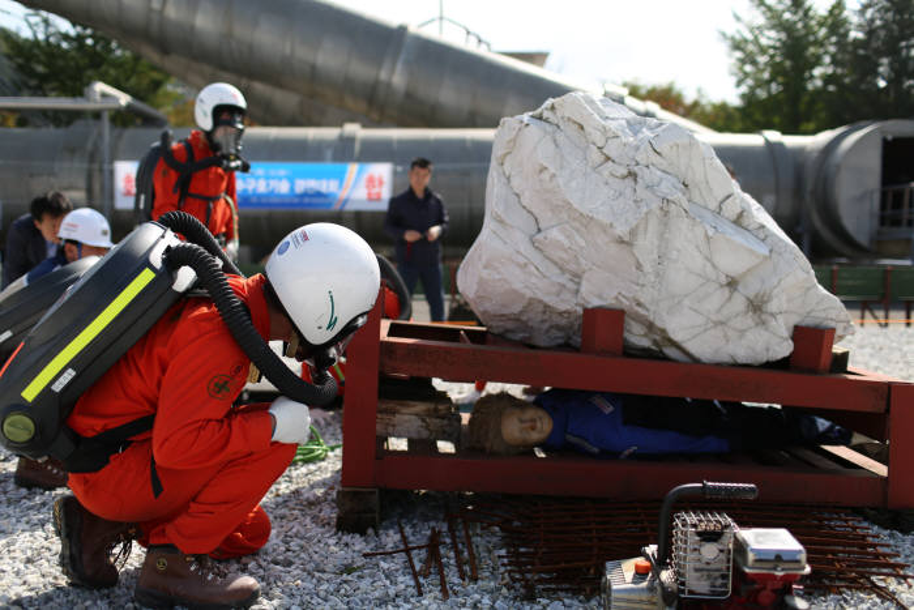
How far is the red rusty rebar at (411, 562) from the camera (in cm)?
270.2
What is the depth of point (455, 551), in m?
2.754
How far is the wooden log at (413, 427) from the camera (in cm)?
315.6
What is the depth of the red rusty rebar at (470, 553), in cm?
269.1
